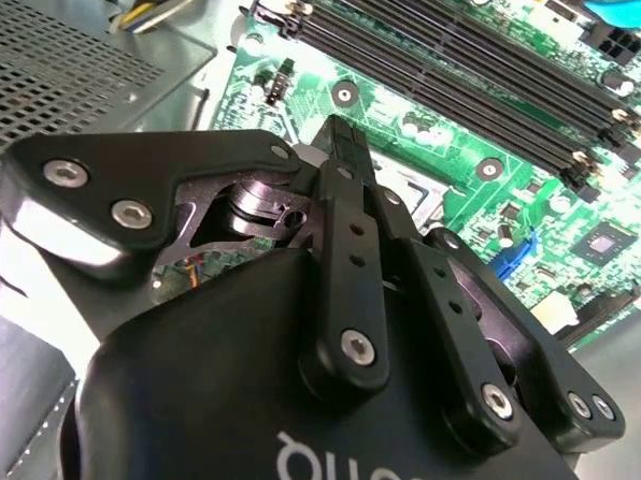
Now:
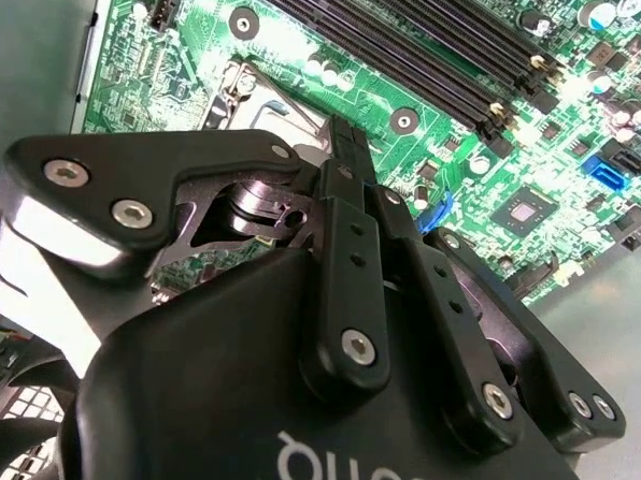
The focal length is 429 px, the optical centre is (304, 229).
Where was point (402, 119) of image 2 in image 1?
[487, 168]
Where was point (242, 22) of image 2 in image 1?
[343, 92]
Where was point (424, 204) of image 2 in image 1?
[509, 243]
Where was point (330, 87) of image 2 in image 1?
[421, 143]
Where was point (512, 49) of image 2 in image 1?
[594, 105]
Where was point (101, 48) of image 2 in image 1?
[214, 119]
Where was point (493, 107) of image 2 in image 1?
[576, 156]
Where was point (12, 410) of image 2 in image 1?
hidden
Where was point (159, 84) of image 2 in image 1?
hidden
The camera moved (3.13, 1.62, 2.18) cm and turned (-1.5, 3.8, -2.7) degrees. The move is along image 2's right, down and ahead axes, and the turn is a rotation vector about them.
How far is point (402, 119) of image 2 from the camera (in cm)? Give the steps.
Match in image 1: (487, 168)
Lens distortion: small
With the camera's turn undone = (487, 168) rotated by (1.5, -3.8, 2.7) degrees = (458, 166)
Disparity in x = 458 - 402 = 56 px
Pixels from centre = 458 - 304 = 154 px
Depth = (focal length · move right - pixels from centre · move ahead) / disparity = (429 · 3.13 - 154 · 2.18) / 56 = (1342.77 - 335.72) / 56 = 1007.05 / 56 = 18.0 cm
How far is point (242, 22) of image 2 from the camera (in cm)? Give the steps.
Match in image 1: (343, 92)
Lens distortion: small
With the camera's turn undone = (343, 92) rotated by (1.5, -3.8, 2.7) degrees = (321, 81)
Disparity in x = 321 - 242 = 79 px
Pixels from centre = 321 - 304 = 17 px
Depth = (focal length · move right - pixels from centre · move ahead) / disparity = (429 · 3.13 - 17 · 2.18) / 79 = (1342.77 - 37.06) / 79 = 1305.71 / 79 = 16.5 cm
